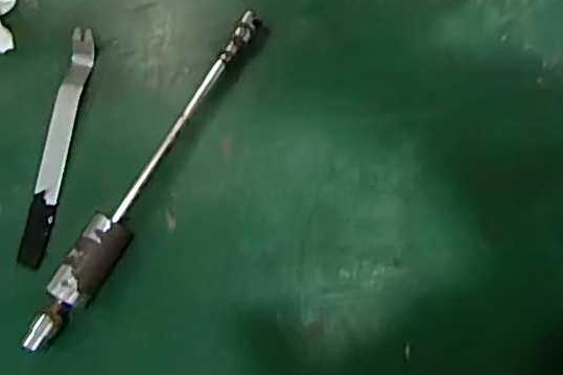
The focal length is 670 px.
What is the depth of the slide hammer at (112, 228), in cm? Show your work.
Opposite edges: (253, 10), (27, 351)
Actual span parallel to the image plane ≈ 39.7 cm
Apparent span = √((253 - 27)² + (351 - 10)²) = 409 px
Distance = focal length × actual span / apparent span = 670 × 39.7 / 409 = 65.0 cm
